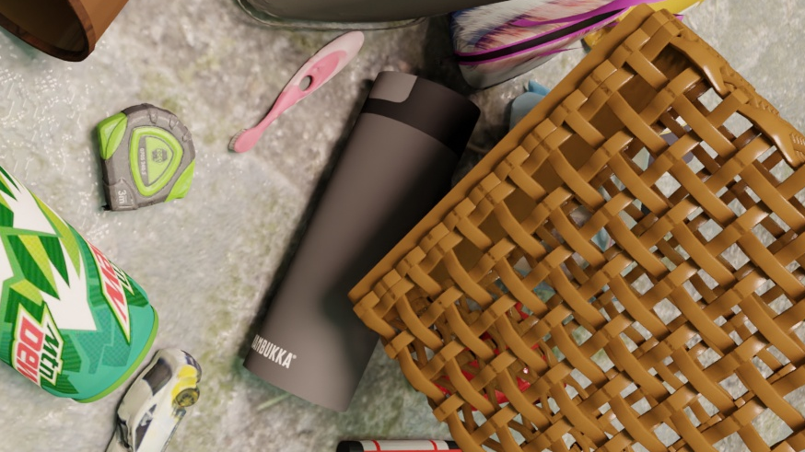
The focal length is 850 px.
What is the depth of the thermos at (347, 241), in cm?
61.8
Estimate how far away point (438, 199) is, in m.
0.691
